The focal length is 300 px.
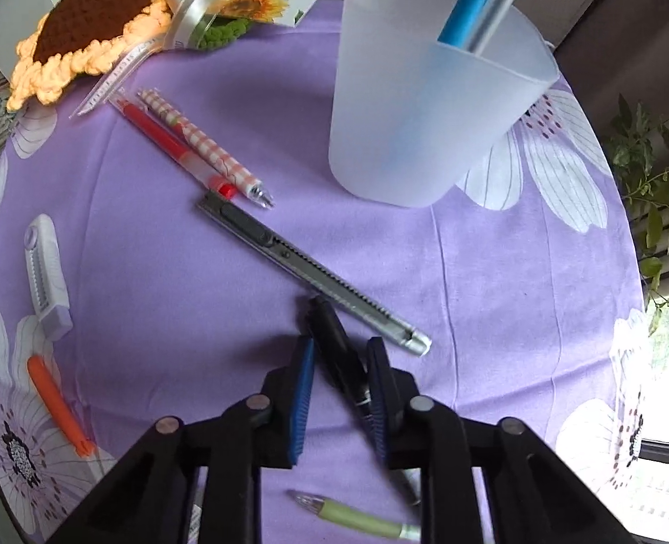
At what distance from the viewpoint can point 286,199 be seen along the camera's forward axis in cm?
14.0

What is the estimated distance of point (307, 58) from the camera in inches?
6.39

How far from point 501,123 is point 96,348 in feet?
0.658

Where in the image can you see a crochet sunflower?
(93, 25)

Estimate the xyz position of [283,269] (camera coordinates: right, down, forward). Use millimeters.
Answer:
(-22, -1, 131)

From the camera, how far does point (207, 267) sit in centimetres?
13.0

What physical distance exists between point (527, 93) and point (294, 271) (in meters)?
0.111

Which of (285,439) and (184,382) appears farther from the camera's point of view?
(184,382)

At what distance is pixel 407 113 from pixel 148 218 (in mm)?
131

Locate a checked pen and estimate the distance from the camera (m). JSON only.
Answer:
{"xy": [206, 147], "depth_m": 0.135}

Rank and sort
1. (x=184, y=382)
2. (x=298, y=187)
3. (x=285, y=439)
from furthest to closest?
(x=298, y=187) > (x=184, y=382) > (x=285, y=439)

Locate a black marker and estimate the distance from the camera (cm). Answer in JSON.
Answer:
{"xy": [333, 338], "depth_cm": 12.1}

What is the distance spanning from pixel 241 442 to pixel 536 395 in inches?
5.98

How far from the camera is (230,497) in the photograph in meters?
0.047

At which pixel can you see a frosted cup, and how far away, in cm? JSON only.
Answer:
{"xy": [421, 113], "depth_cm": 7.9}

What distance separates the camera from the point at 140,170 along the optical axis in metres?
0.137

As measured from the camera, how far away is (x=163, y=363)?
0.388 feet

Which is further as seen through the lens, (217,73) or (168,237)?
(217,73)

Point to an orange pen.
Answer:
(54, 404)

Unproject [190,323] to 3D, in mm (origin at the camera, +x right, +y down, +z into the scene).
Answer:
(-65, 23, 124)

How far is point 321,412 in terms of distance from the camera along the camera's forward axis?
12.1 cm

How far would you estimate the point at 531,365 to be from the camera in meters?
0.132

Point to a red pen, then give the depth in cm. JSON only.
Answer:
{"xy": [171, 147], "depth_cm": 13.6}
